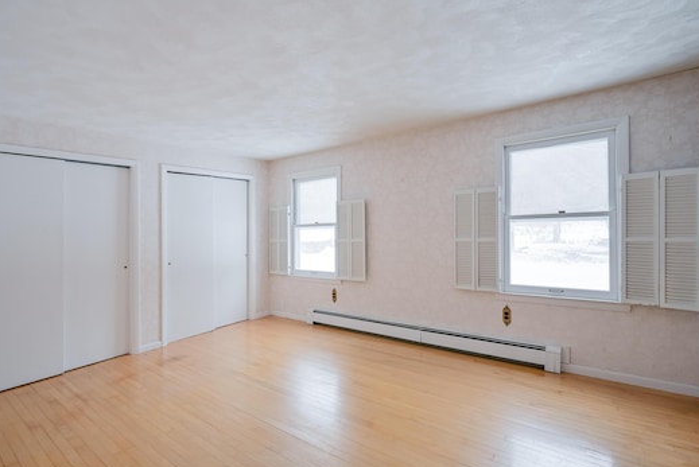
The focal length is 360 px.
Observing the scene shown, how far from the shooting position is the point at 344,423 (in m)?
2.66

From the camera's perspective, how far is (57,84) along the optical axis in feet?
8.60

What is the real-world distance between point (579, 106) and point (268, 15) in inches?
118

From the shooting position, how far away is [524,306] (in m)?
3.82

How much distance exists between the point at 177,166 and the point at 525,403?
14.8ft

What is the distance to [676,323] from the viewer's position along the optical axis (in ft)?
10.5

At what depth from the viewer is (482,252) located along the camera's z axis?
3977 mm

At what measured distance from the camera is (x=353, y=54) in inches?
96.8

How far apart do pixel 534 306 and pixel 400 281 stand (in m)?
1.47

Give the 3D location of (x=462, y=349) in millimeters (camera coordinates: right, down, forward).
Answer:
(1219, 1270, 4112)

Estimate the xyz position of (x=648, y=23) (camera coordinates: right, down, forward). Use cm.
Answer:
(177, -126, 233)

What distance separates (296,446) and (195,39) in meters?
2.66

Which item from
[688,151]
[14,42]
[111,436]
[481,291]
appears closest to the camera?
[14,42]

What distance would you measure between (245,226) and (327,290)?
1.64 metres

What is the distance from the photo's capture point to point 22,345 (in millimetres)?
3242

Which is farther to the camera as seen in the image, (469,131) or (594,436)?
(469,131)

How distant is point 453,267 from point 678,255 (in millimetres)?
1818

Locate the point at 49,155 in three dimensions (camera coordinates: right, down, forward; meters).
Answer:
(-3.03, -0.79, 3.40)

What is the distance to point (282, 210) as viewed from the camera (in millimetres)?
5694

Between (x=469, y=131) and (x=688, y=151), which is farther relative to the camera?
(x=469, y=131)

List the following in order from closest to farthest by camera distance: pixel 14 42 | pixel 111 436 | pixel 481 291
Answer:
pixel 14 42 → pixel 111 436 → pixel 481 291

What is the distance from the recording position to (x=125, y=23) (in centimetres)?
193

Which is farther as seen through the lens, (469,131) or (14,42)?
(469,131)
